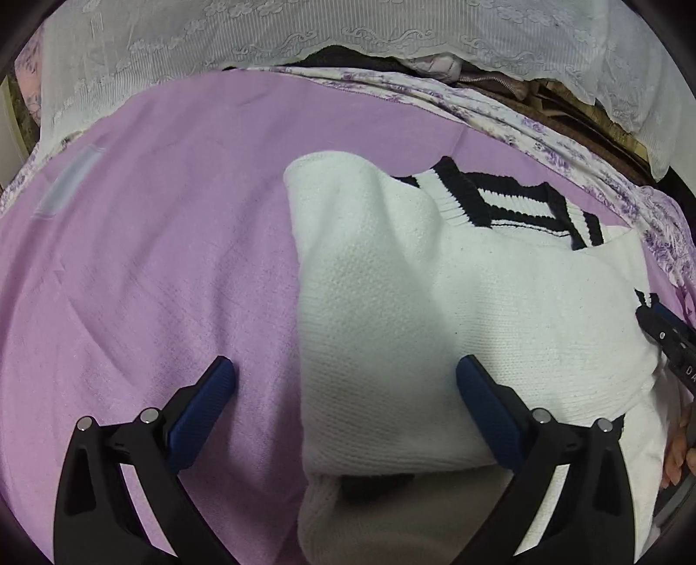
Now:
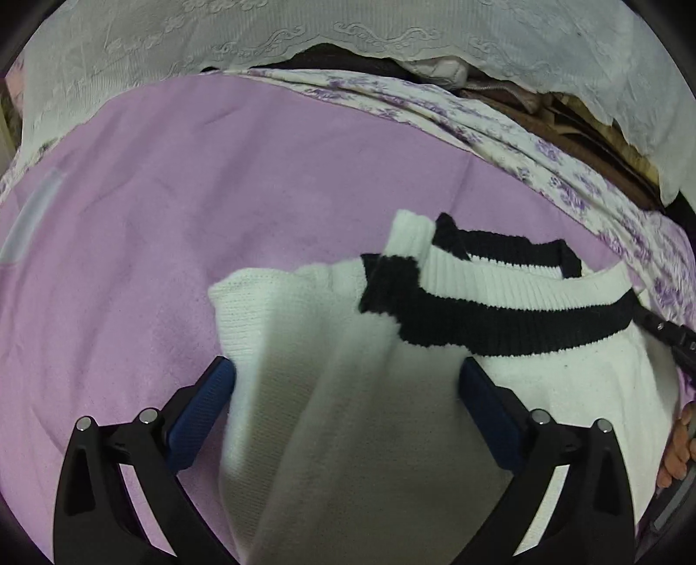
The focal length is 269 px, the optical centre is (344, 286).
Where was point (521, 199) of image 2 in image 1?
[509, 157]
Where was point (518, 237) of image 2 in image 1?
[506, 177]
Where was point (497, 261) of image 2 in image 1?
[490, 192]
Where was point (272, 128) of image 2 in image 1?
[301, 108]
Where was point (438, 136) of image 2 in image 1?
[436, 113]
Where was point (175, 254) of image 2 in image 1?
[234, 181]
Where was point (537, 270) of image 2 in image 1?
[525, 202]
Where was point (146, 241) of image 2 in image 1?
[206, 176]
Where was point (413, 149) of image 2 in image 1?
[417, 121]
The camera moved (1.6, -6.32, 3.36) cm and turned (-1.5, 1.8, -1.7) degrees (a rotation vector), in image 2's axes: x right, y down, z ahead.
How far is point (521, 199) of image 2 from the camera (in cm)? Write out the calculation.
In image 1: (509, 157)
Lens distortion: too large to triangulate
Estimated depth ≈ 19.5 cm
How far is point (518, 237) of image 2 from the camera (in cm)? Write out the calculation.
In image 1: (506, 177)
Lens distortion: too large to triangulate
Estimated depth ≈ 17.0 cm
